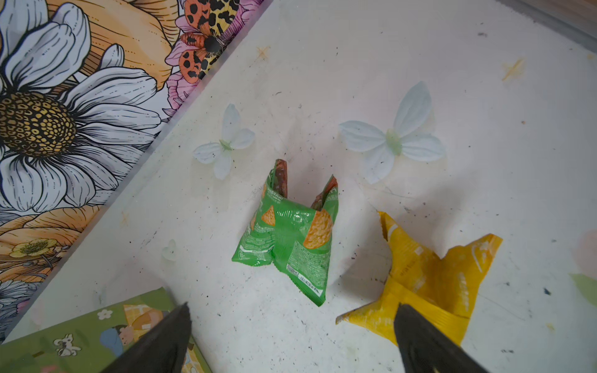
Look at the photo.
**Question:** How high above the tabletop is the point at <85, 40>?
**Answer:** 131 mm

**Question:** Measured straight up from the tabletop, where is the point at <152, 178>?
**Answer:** 0 mm

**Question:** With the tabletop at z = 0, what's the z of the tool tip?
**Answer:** 164 mm

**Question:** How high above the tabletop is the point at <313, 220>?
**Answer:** 76 mm

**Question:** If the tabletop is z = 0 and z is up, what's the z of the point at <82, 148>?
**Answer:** 70 mm

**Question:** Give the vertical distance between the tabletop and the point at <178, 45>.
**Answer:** 46 mm

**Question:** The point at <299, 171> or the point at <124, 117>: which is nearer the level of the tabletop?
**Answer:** The point at <299, 171>

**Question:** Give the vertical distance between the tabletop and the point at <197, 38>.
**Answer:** 30 mm

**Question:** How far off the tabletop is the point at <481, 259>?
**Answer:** 67 mm

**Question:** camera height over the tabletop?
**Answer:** 257 mm

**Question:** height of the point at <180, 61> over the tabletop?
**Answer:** 29 mm

